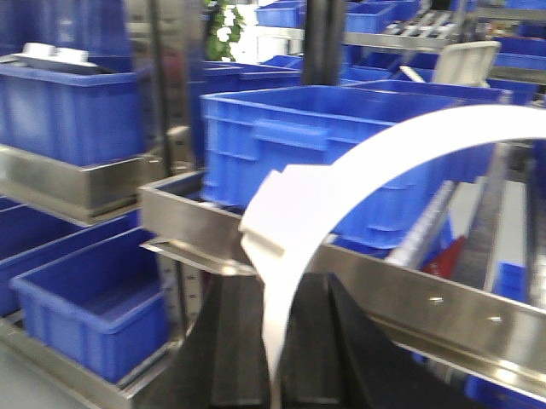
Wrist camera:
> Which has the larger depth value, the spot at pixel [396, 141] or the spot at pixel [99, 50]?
The spot at pixel [99, 50]
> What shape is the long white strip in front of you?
It is a long, curved arc.
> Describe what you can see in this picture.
Blue plastic bins sit on and around metal racks or conveyor frames, with a curved white strip and dark gripper parts in the foreground.
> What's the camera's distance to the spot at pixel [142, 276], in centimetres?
Approx. 138.3 centimetres
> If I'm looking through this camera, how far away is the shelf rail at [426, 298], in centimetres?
Approx. 48.9 centimetres
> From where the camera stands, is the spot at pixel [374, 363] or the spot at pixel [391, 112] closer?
The spot at pixel [374, 363]
